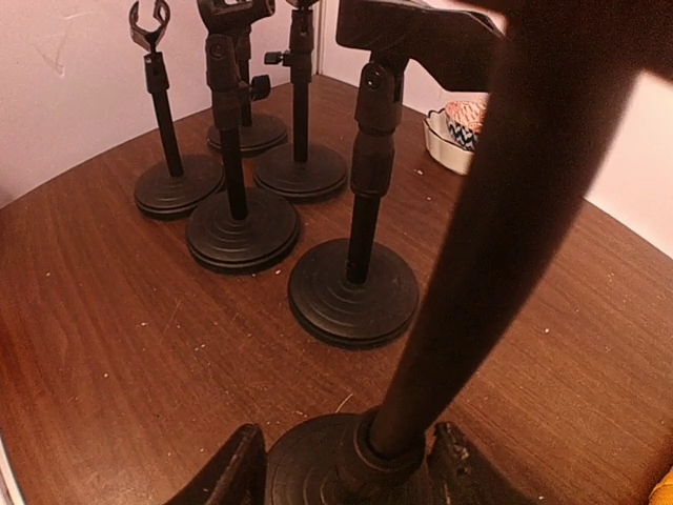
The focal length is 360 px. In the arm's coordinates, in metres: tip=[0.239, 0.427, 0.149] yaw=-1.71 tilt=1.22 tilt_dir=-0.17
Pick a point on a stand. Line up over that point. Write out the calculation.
Stand: at (307, 173)
Where the gripper would land: (335, 493)
Gap right in the picture ≈ -0.033 m
Gap up in the picture ≈ 0.316 m
Picture right, in the arm's axes = (cos(yaw), sin(yaw)) = (cos(-1.71), sin(-1.71)) = (-0.139, -0.990)
Picture up, in the arm's axes = (-sin(yaw), cos(yaw)) = (0.990, -0.139)
Move = gap right × picture right + gap up × picture up = -0.033 × (-0.139, -0.990) + 0.316 × (0.990, -0.139) = (0.317, -0.011) m
Target = tip + move = (0.239, 0.427) + (0.317, -0.011) = (0.556, 0.416) m
Distance to move = √(0.317² + (-0.011)²) = 0.317 m
Lined up before the move (within 0.02 m)? 0.317 ≥ 0.02, so no
